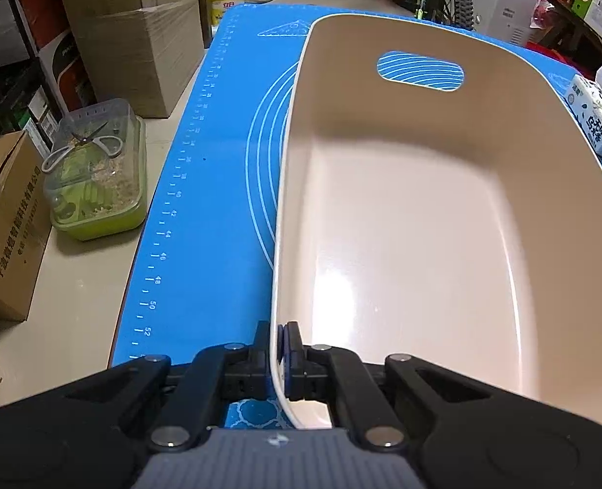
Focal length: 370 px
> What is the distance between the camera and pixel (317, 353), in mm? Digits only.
103
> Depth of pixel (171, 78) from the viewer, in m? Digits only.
0.910
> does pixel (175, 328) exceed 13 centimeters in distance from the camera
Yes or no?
yes
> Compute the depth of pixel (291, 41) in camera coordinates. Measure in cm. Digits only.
41.8
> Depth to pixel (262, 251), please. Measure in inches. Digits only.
10.2
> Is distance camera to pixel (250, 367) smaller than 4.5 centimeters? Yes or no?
no
